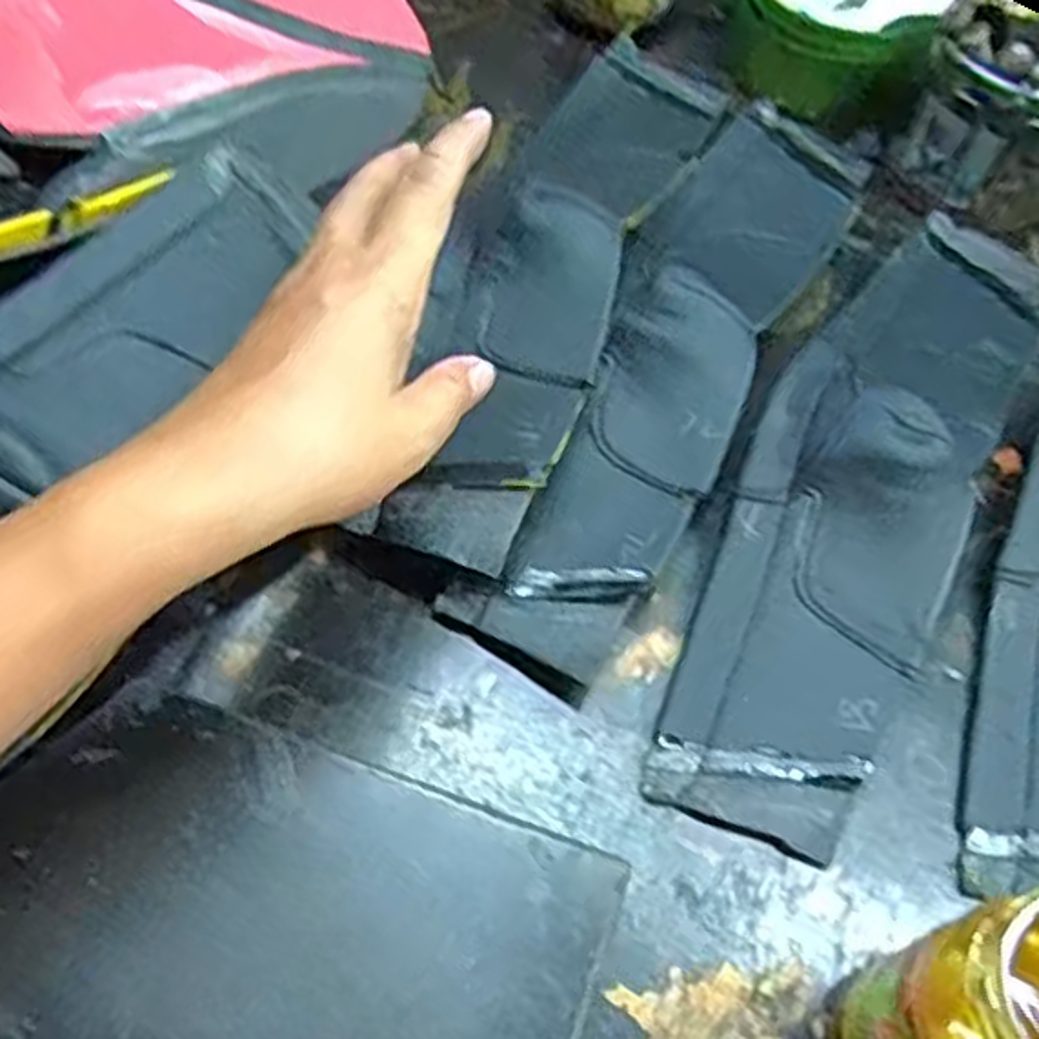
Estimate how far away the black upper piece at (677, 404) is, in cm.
47.0
